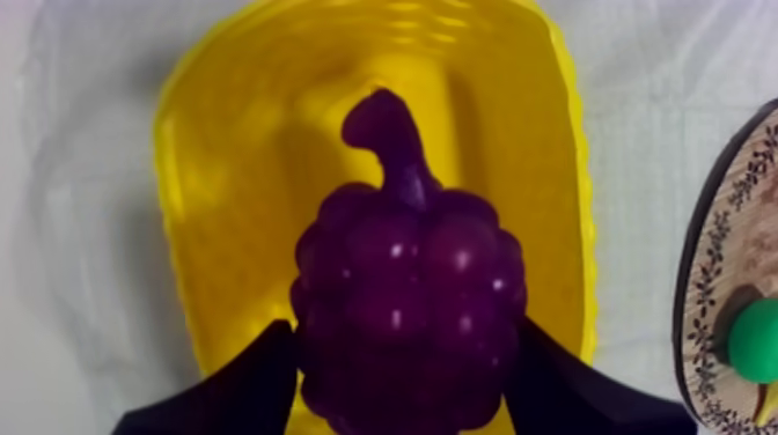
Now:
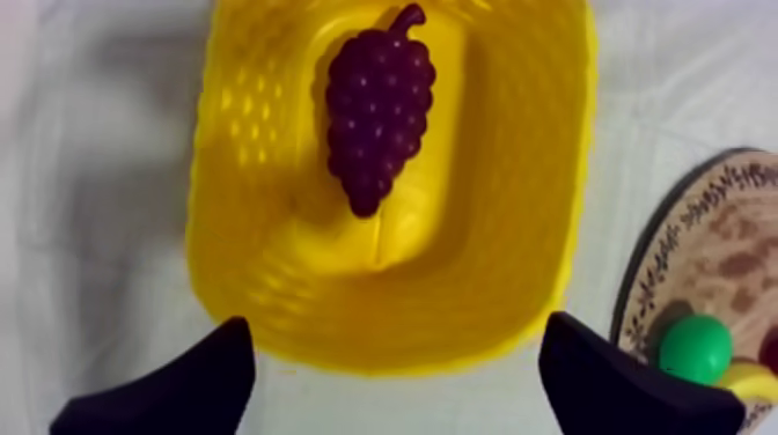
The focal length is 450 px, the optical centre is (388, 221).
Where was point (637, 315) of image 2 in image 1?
[698, 317]
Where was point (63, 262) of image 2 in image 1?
[121, 379]
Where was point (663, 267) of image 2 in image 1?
[719, 259]
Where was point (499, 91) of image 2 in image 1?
[493, 127]
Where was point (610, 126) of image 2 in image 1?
[629, 122]
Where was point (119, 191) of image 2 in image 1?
[151, 310]
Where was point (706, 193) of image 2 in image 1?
[751, 164]
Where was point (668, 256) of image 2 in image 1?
[721, 245]
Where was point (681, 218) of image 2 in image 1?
[728, 200]
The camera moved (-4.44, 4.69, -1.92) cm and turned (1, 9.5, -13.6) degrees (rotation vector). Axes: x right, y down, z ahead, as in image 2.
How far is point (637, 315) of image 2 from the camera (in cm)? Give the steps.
Match in image 1: (698, 317)
Lens distortion: too large to triangulate
Depth by eye ≈ 32.7 cm
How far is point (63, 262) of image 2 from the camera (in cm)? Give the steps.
Match in image 1: (121, 379)
Lens distortion: too large to triangulate
Depth by eye ≈ 30.3 cm
